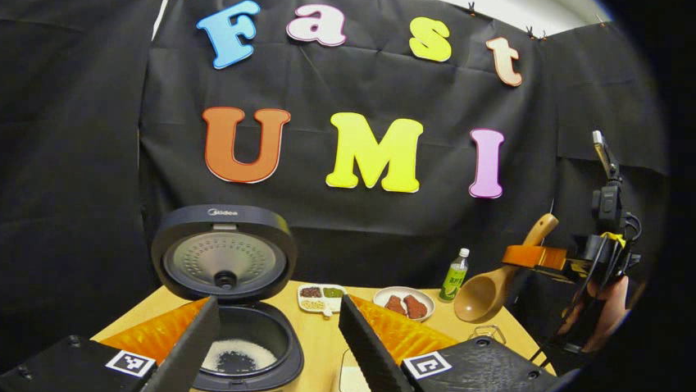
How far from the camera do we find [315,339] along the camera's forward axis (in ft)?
1.698

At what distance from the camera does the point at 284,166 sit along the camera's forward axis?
0.855m

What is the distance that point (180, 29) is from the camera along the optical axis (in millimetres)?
689

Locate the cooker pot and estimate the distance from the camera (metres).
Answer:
(250, 357), 0.374 metres

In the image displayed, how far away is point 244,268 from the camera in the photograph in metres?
0.391

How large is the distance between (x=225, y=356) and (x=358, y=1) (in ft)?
4.298

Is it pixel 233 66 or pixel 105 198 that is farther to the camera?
pixel 233 66

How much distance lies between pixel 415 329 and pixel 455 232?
88.6 cm

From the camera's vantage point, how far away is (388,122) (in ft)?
2.827

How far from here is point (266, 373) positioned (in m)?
0.274

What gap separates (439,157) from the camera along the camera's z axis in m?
0.887

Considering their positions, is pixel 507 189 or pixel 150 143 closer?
pixel 150 143

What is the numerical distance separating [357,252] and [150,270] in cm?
84.1

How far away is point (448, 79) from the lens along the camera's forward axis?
84.5 centimetres

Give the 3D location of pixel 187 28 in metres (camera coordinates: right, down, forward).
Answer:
(-0.599, -0.785, 0.699)

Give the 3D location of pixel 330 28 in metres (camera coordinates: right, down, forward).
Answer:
(-0.023, -0.694, 0.779)

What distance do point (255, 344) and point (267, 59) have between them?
971 mm

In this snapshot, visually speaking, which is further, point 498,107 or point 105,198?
point 498,107
